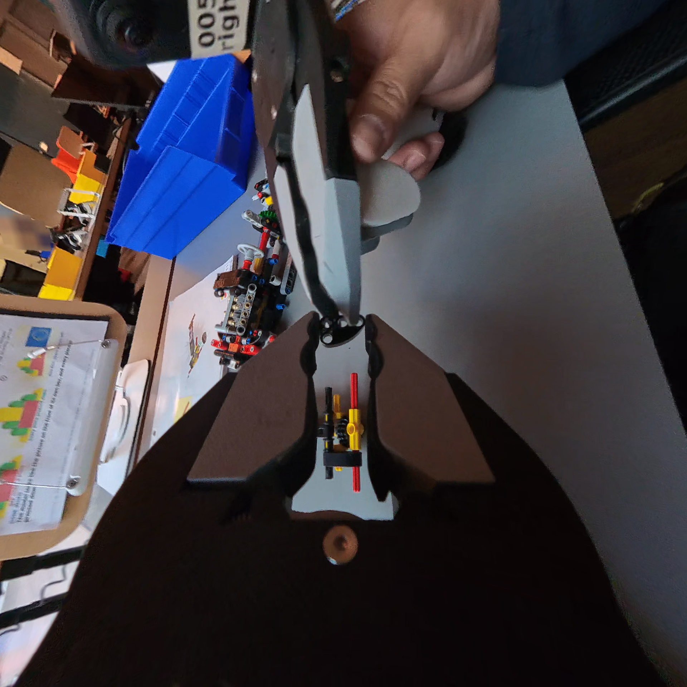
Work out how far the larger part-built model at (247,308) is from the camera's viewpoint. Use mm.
267 mm
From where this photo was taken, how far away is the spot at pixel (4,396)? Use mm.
385 mm
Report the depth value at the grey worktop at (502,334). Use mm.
152 mm
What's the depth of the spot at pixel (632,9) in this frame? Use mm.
138 mm
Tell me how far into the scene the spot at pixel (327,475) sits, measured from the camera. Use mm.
177 mm
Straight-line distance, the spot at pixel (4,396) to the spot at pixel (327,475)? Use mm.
490 mm
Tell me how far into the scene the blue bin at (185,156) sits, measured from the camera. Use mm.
345 mm
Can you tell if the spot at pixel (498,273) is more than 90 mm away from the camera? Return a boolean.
true
